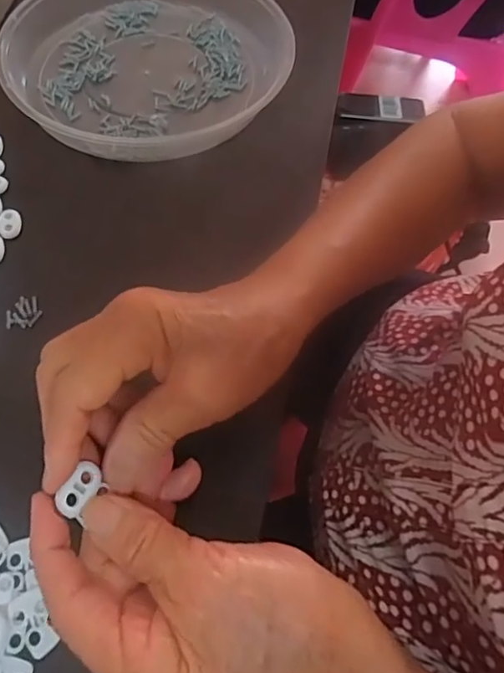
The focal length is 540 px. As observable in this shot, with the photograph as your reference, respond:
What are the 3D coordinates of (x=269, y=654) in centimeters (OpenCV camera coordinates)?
(0.2, 10.3, 21.4)

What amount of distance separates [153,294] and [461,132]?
0.717ft

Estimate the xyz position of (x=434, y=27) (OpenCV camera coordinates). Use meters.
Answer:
(0.332, -0.575, 0.963)

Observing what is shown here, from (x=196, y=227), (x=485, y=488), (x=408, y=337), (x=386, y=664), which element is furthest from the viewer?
(x=408, y=337)

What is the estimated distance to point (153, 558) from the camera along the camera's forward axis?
0.728 feet

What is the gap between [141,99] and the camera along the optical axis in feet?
1.326

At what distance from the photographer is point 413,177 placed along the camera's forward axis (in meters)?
0.322

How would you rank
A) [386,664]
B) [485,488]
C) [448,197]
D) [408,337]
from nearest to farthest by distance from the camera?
1. [386,664]
2. [485,488]
3. [448,197]
4. [408,337]

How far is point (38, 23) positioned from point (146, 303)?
0.367 m

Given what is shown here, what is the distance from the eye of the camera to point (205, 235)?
377 mm

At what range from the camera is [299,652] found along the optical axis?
0.716 feet

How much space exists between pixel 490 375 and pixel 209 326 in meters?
0.140

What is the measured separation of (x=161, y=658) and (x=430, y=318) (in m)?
0.297

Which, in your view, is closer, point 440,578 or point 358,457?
point 440,578

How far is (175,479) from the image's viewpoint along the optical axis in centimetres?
27.4

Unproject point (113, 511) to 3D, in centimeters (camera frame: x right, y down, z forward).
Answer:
(-6.0, 6.8, 23.5)

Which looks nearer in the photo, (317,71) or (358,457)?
(358,457)

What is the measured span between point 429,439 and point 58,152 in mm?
309

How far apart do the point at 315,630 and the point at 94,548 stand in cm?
8.8

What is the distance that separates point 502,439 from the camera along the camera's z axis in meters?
0.273

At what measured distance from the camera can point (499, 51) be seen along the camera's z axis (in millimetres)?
1066

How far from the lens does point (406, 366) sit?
39.5 centimetres

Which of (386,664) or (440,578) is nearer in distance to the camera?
(386,664)
